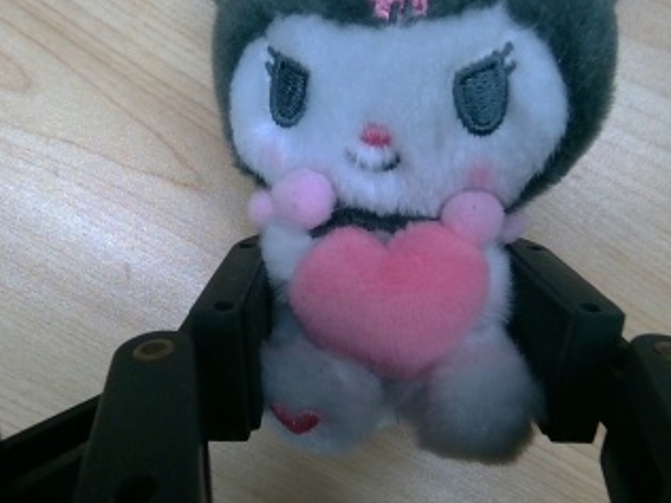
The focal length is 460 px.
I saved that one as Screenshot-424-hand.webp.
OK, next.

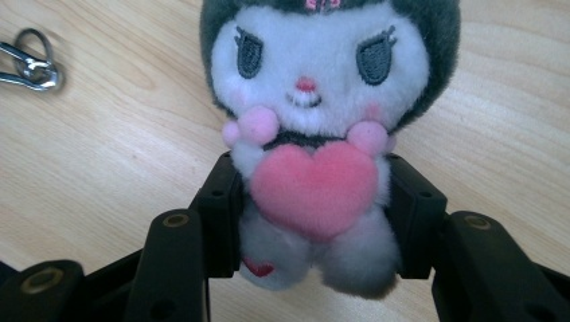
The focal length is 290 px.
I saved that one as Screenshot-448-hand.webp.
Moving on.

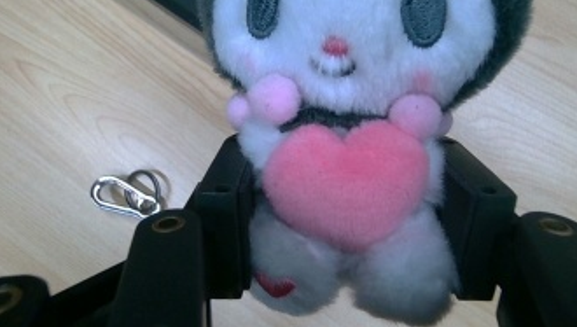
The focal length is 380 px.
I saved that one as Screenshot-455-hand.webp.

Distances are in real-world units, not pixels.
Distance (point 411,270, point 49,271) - 29.0 centimetres
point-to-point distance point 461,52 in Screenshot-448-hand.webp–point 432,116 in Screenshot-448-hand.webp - 3.6 centimetres
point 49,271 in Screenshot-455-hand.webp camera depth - 28.2 centimetres
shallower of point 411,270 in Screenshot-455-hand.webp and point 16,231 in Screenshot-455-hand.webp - point 411,270 in Screenshot-455-hand.webp
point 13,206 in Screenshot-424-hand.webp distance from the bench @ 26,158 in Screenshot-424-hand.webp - 1.3 centimetres
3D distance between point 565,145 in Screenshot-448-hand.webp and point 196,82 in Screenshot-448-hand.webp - 19.8 centimetres
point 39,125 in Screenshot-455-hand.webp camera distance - 28.3 centimetres
